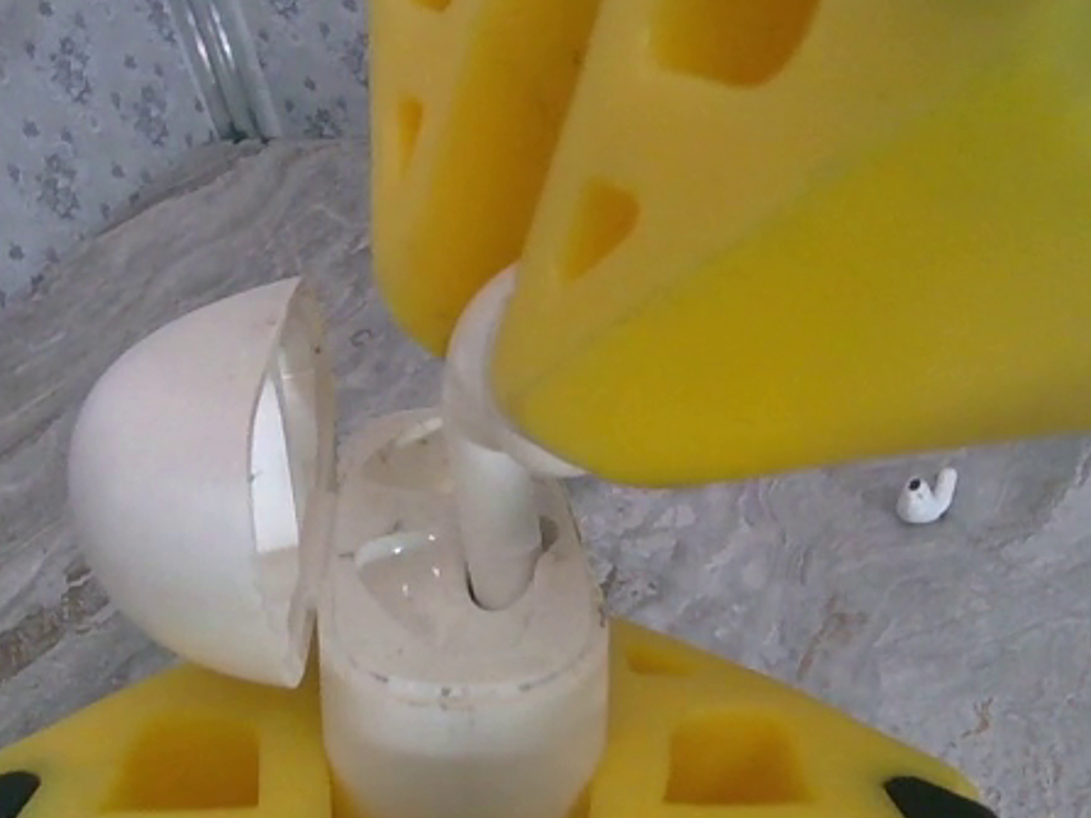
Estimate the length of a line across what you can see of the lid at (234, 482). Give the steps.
True size ≈ 1.8 cm
Edges: (69, 482), (333, 482)
Size in the image = 333 - 69 = 264 px
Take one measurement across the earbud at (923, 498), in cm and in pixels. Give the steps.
True size ≈ 2.2 cm
Edges: (895, 507), (952, 491)
Size in the image = √((952 - 895)² + (507 - 491)²) = 59 px
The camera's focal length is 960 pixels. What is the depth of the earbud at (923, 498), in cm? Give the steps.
Distance from the camera = focal length · true size / size in the image = 960 · 2.2 / 59 = 35.8 cm
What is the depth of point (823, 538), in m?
0.350
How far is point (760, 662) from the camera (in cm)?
31.5
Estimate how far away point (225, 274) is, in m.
0.597
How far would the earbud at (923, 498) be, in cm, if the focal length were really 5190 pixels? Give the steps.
Distance from the camera = focal length · true size / size in the image = 5190 · 2.2 / 59 = 193.5 cm
